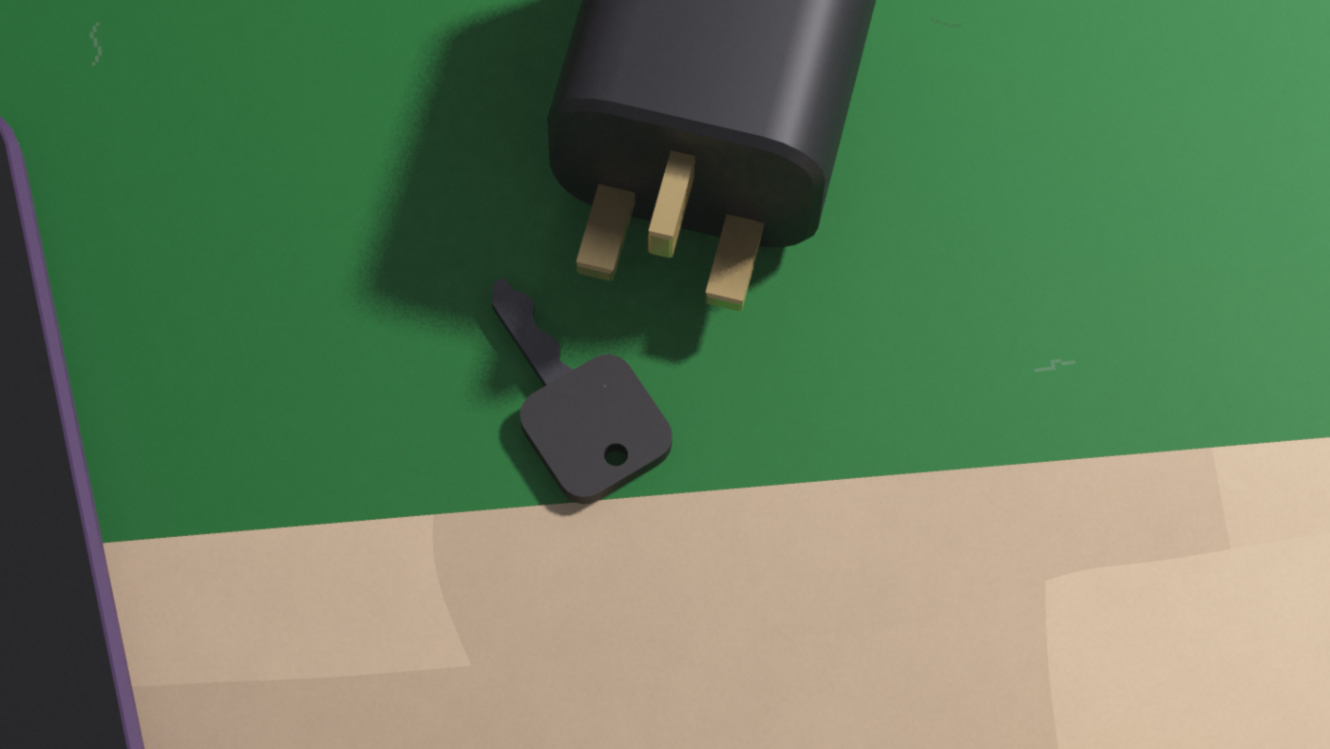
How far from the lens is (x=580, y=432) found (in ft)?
1.589

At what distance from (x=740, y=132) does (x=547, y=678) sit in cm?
9.2

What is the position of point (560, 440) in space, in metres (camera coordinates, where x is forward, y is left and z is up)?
(0.484, 0.017, -0.011)

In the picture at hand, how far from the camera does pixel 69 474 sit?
0.476 meters

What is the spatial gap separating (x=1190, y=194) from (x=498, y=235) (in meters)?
0.119

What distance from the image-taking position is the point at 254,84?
0.512 m

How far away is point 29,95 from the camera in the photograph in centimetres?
51.0

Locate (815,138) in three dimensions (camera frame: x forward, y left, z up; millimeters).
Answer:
(469, -24, 38)

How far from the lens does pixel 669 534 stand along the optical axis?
1.581 feet

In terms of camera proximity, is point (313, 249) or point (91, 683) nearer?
point (91, 683)

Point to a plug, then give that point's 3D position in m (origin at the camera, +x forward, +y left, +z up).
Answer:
(704, 124), at (0.466, -0.006, 0.040)

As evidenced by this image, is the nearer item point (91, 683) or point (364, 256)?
point (91, 683)

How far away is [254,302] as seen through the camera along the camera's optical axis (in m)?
0.496

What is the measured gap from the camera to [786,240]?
495 millimetres

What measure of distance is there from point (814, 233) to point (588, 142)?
0.042m

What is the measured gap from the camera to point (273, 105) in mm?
510

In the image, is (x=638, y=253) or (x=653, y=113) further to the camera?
(x=638, y=253)

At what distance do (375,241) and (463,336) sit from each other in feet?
0.076
